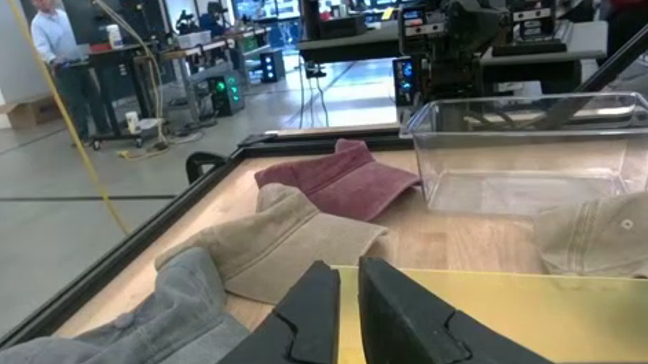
Question: How far away from the viewer does point [573, 28] sit (mm)?
Answer: 1237 millimetres

Question: Please tell me whether point [35, 353] or point [494, 350] is farther from the camera.
Answer: Point [35, 353]

Question: What's the depth of point [44, 219] in this frame (mm)?
Answer: 2949 millimetres

Question: camera to point [515, 166] distance pls
I need it in mm.
Answer: 497 millimetres

Question: i need the depth for point [625, 161]
I need it in mm.
Answer: 461 millimetres

Question: distance from point [494, 350] to point [625, 161] (mm)?
Answer: 490 millimetres

Question: Tell me the distance from the viewpoint to point [270, 55]. I need it in mm.
Answer: 5477 millimetres

